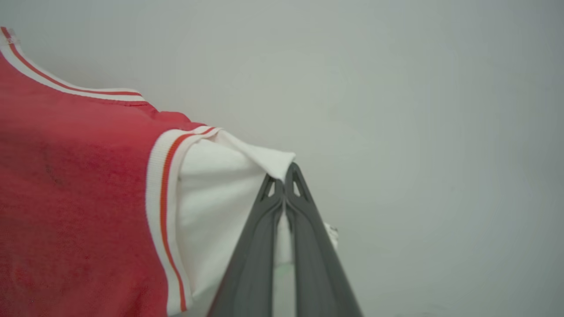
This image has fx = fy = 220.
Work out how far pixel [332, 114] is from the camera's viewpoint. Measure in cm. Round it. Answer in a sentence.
It's 28 cm away.
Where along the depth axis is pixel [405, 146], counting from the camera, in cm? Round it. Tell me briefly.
About 29 cm.
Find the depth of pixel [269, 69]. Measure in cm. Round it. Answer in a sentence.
It's about 27 cm away.
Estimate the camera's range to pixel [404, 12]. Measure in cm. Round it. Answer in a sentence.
The depth is 24 cm.
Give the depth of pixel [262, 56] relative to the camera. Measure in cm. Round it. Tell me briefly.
Looks like 26 cm.
